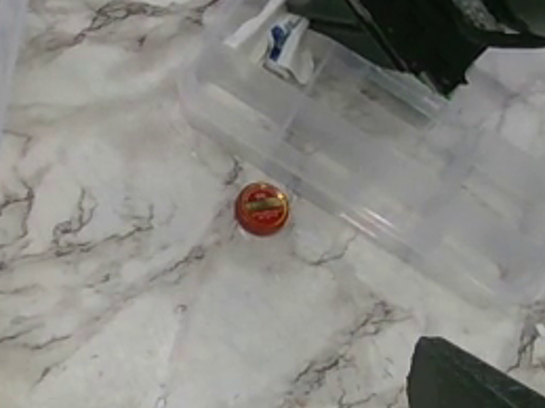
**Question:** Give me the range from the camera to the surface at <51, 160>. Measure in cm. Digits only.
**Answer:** 37.3

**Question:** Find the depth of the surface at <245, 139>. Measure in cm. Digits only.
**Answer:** 41.7

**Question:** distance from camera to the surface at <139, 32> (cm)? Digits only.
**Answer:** 42.3

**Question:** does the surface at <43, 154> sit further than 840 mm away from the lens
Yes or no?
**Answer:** no

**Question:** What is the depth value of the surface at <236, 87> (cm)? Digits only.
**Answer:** 43.0

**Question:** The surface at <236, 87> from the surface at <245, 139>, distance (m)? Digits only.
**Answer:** 0.031

